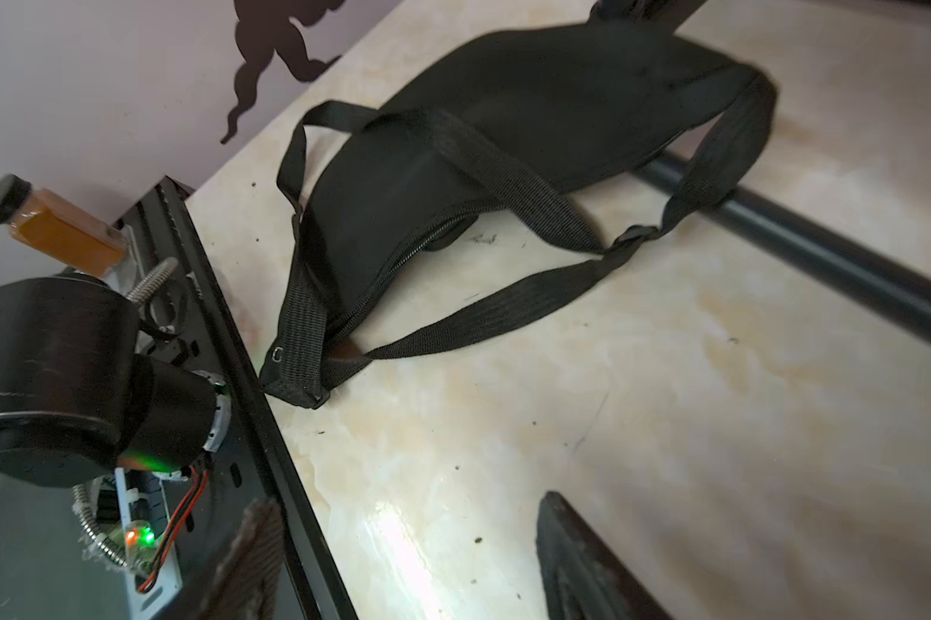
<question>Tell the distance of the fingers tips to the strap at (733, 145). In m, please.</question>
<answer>0.214 meters.</answer>
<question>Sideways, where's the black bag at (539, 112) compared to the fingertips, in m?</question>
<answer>Right by 0.078 meters.</answer>
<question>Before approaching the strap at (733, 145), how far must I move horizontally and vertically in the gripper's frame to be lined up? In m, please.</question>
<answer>Right by 0.152 meters; up by 0.062 meters.</answer>
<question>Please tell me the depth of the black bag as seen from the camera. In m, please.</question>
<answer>0.245 meters.</answer>
